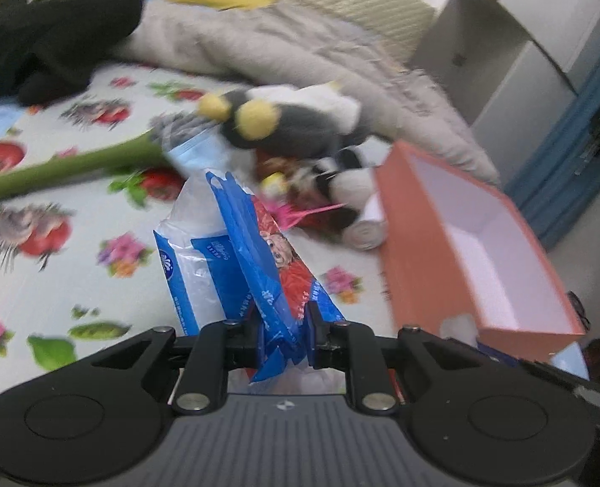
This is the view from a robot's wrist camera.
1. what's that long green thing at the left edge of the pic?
a green stalk-like object
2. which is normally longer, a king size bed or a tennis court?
a tennis court
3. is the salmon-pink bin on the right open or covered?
open, no lid on it
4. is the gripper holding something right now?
Yes, it has a blue and white plastic packet.
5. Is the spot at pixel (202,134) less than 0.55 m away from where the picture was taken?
yes
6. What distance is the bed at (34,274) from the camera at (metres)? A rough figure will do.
0.22 m
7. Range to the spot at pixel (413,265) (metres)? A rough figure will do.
0.37 m
